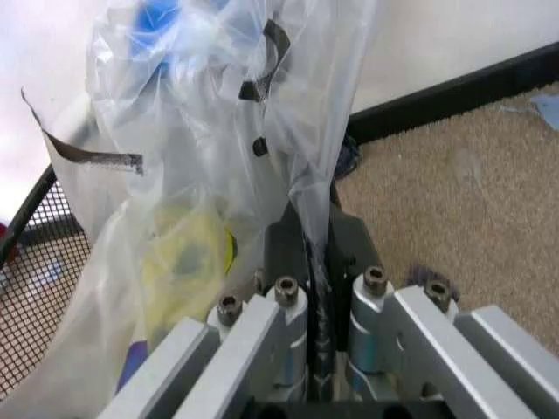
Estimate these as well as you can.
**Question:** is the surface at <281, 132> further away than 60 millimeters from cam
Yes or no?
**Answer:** Yes.

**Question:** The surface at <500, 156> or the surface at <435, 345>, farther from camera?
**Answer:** The surface at <500, 156>.

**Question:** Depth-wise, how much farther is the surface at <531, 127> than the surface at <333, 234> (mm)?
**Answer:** 286 millimeters.

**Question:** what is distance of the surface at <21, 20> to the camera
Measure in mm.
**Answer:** 392 millimeters.

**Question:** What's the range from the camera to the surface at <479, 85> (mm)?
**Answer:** 414 millimeters.

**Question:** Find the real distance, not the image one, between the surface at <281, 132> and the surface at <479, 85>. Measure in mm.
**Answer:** 439 millimeters.

